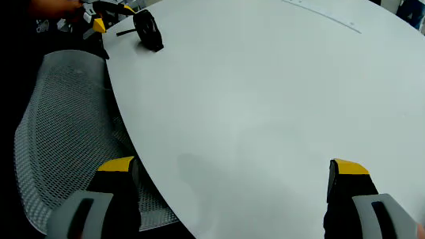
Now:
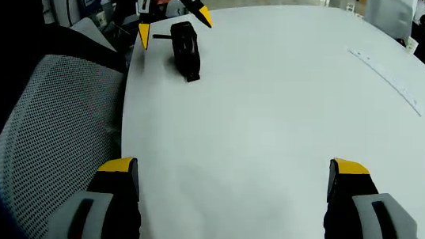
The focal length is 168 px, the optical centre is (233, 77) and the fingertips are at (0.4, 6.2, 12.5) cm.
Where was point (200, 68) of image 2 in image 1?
[162, 41]
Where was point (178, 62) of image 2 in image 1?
[144, 41]
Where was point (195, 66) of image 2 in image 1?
[158, 40]
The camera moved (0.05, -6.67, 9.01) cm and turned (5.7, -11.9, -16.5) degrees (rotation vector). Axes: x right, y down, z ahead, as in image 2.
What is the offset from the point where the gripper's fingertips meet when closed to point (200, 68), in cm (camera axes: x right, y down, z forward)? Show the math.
Same point in image 1: (162, 41)
Lens distortion: too large to triangulate
Estimated depth: about 32.0 cm
Right of the camera = (x - centre x) * depth / focal length = (200 - 233) * 32.0 / 168 = -6.3 cm
Down from the camera = (y - centre y) * depth / focal length = (68 - 77) * 32.0 / 168 = -1.7 cm
From the fingertips = (right, down, depth) - fingertips = (-6.3, -1.7, 32.0) - (0.4, 6.2, 12.5) = (-6.7, -7.9, 19.5) cm
Would closing now pinch that exact spot? no
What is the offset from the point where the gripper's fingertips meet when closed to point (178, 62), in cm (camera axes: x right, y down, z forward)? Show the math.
Same point in image 1: (144, 41)
Lens distortion: too large to triangulate
Estimated depth: about 30.2 cm
Right of the camera: about -10.3 cm
Down from the camera: about -2.9 cm
From the fingertips = (right, down, depth) - fingertips = (-10.3, -2.9, 30.2) - (0.4, 6.2, 12.5) = (-10.7, -9.1, 17.7) cm
Would closing now pinch that exact spot? no
